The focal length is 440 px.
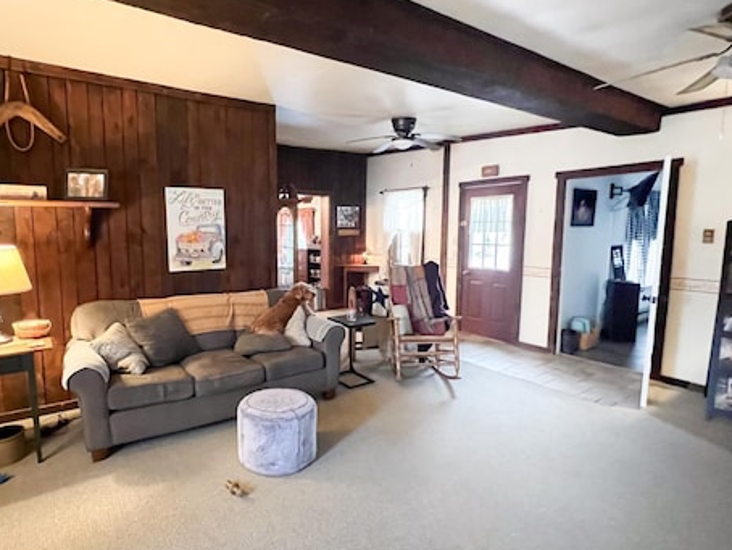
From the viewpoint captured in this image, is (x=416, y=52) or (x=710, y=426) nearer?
(x=416, y=52)

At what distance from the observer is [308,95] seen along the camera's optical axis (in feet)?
12.7

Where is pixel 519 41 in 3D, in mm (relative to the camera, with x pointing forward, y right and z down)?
(2759, 887, -1385)

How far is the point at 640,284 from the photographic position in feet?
21.3

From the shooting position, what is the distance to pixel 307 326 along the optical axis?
3767 millimetres

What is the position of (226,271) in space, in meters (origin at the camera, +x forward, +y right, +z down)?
(4.07, -1.34, -0.03)

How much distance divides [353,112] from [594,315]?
4.04 metres

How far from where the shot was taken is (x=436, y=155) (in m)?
6.53

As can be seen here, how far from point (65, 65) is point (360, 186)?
4957 millimetres

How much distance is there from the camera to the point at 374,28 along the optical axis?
2.08 m

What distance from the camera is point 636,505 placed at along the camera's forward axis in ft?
8.29

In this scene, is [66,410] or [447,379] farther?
[447,379]

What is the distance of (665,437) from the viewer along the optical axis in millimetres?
3369

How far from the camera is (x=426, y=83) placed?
2742 millimetres

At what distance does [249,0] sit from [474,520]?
2.60 meters

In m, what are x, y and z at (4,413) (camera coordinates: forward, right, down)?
(3.00, -2.70, 1.03)

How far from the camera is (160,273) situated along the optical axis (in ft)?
12.0

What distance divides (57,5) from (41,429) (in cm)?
268

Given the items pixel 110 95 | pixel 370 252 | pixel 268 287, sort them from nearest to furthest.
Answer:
pixel 110 95, pixel 268 287, pixel 370 252

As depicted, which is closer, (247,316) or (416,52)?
(416,52)

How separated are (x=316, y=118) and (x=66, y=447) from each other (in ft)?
12.4

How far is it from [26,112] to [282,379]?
262 cm

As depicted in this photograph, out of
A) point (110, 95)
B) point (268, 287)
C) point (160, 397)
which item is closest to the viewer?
point (160, 397)
